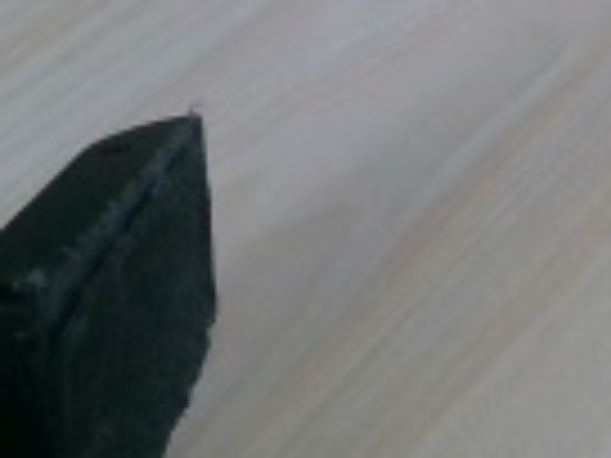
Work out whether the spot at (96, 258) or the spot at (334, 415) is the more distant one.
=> The spot at (334, 415).
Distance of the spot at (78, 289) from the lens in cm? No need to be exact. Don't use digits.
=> Seven centimetres.
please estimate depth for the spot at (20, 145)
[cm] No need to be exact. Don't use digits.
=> Twenty-four centimetres.
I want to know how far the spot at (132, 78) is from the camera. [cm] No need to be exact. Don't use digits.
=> Twenty-four centimetres.
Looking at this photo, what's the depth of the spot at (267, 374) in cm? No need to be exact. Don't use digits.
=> Twenty-two centimetres.
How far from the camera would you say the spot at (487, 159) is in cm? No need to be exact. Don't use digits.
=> Twenty-four centimetres.
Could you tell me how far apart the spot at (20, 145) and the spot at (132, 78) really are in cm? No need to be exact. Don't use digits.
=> Three centimetres.
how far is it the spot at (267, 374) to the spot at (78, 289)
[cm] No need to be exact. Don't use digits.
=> Fifteen centimetres.
